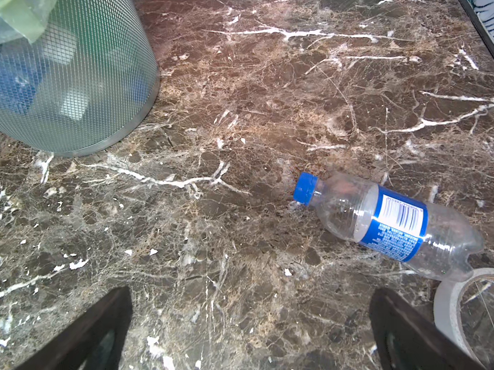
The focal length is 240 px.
If my eyes are on the blue cap located at column 305, row 186 and I'm where the camera is, should I glance left or right to spot the bottle located at column 424, row 235?

Right

Which image half, right or left, should the arm drop a lid in so it is on the other side from the bottle located at column 424, row 235?

Left

Turn this photo upside down. Is the blue cap located at column 305, row 186 then to the left or right of the gripper?

Left

